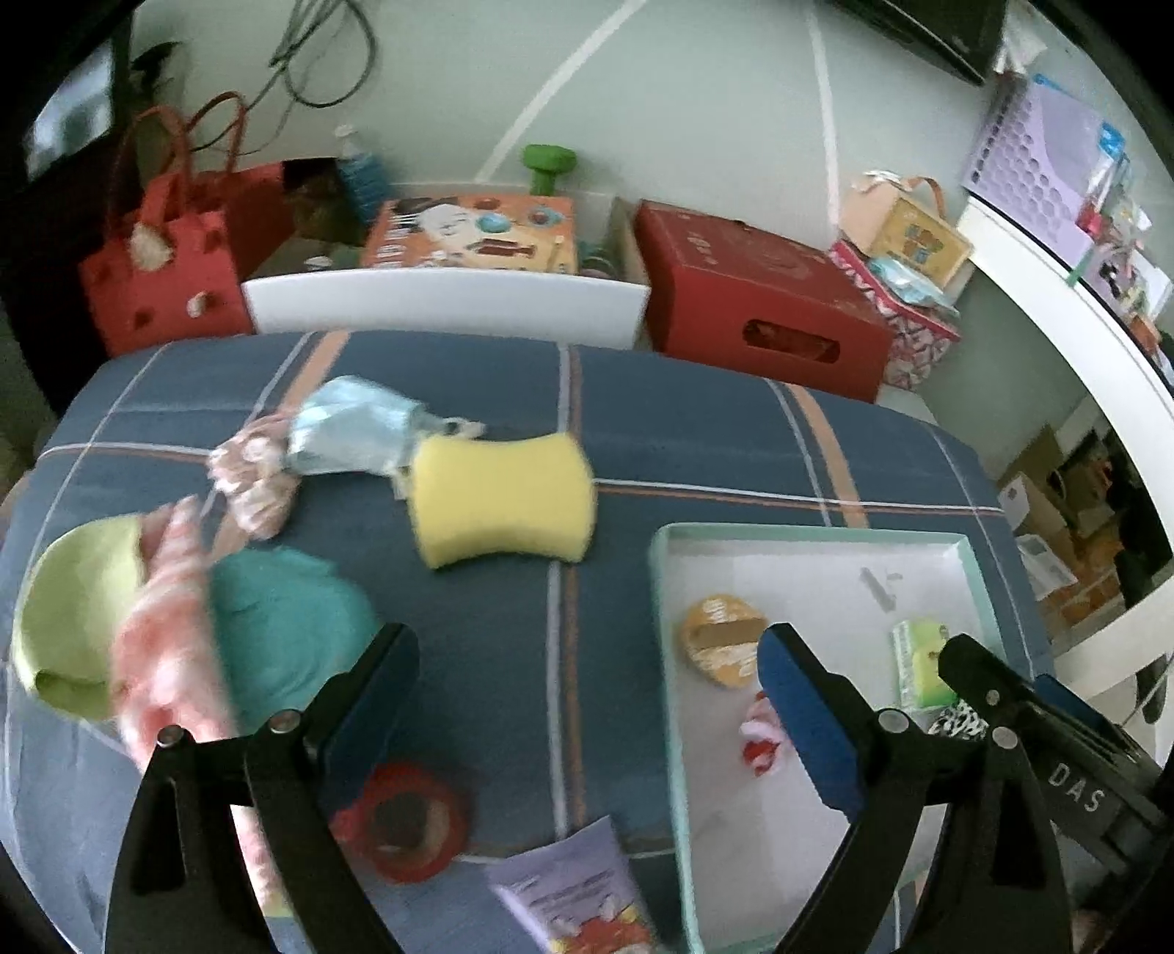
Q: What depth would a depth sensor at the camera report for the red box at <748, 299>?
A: The depth of the red box at <748, 299> is 43.6 cm.
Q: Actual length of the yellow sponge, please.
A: Lengthwise, the yellow sponge comes in at around 9.7 cm.
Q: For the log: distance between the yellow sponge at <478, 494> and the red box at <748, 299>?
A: The segment joining the yellow sponge at <478, 494> and the red box at <748, 299> has a length of 38.4 cm.
